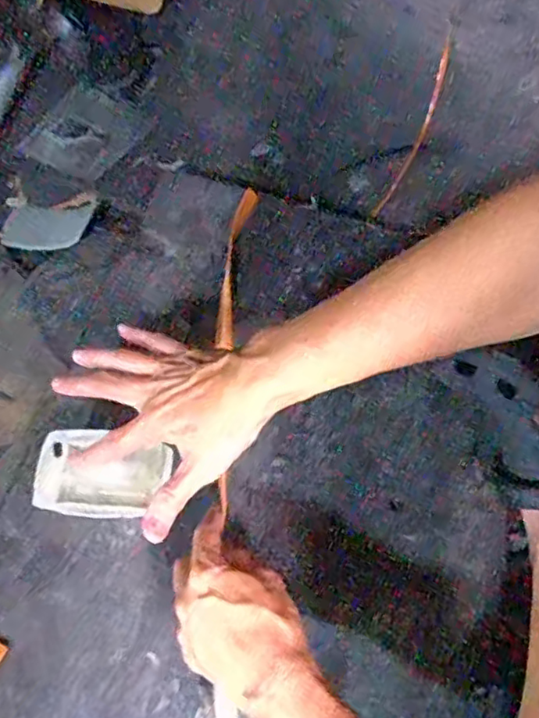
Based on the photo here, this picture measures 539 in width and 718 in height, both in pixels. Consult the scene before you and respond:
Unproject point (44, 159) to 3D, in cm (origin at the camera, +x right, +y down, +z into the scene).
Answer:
(-25.4, -22.5, 68.0)

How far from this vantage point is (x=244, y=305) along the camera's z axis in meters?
0.569

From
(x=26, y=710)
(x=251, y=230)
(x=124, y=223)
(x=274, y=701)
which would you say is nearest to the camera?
(x=274, y=701)

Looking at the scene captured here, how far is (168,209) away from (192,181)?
39 mm

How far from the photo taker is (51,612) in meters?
0.499

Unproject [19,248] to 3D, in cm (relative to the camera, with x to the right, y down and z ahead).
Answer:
(-27.3, -12.2, 66.3)

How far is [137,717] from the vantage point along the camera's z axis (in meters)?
0.475

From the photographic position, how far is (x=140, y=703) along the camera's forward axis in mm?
479

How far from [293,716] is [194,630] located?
0.087m

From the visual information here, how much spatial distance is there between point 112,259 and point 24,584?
0.310 m

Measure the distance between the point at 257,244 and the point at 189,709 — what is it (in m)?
0.396

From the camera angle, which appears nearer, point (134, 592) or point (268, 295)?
point (134, 592)

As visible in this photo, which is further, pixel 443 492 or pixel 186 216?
pixel 186 216

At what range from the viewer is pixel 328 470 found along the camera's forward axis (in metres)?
0.522

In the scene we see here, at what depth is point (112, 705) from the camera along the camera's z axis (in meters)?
0.477

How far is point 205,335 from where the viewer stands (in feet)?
1.822

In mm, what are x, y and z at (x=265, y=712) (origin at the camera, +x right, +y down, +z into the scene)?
(-2, 211, 369)

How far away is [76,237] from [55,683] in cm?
41.9

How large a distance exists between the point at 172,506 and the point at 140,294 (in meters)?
0.239

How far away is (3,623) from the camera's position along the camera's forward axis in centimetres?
50.1

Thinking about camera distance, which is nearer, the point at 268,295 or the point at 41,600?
the point at 41,600

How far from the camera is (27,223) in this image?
0.672m

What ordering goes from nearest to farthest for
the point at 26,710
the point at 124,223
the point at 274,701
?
1. the point at 274,701
2. the point at 26,710
3. the point at 124,223
